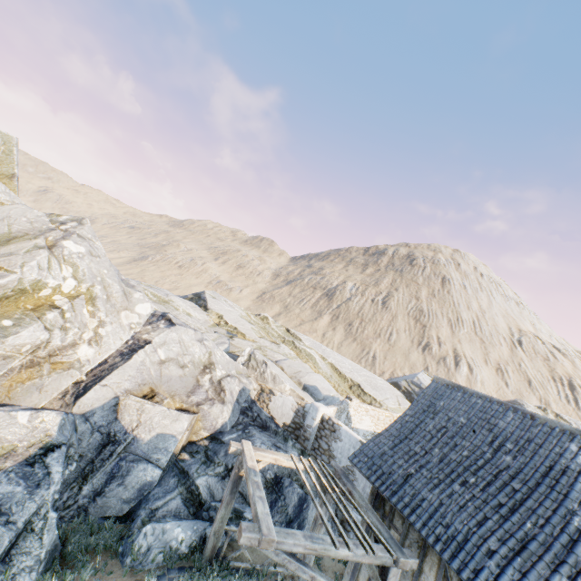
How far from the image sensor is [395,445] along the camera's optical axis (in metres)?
8.02

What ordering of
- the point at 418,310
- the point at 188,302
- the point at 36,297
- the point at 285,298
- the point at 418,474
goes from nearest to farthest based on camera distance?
the point at 418,474
the point at 36,297
the point at 188,302
the point at 418,310
the point at 285,298

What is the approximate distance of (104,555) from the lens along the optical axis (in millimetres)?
6719

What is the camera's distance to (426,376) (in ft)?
109

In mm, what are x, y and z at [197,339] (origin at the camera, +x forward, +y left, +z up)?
(13367, 4282, -2235)

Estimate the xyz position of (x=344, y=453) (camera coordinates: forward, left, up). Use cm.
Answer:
(1215, -226, -681)

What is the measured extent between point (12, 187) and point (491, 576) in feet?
80.3

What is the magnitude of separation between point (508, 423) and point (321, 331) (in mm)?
55256

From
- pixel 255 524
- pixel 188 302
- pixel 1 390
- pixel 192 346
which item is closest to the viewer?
pixel 255 524

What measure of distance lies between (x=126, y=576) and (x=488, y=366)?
66.7m

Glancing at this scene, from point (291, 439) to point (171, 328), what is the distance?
22.8 feet

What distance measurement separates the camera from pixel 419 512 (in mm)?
6273

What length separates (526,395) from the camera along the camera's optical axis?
5222cm

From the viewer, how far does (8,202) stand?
1261cm

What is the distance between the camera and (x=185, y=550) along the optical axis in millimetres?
7516

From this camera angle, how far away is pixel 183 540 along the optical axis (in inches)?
299

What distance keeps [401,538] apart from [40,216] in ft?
50.5

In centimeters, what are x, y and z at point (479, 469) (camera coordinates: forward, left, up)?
(666, -434, -411)

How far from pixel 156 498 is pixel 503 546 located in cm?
836

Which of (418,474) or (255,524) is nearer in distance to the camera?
(255,524)

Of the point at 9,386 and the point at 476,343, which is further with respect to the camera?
the point at 476,343

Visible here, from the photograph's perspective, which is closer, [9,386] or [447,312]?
[9,386]

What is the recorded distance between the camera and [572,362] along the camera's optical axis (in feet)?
206
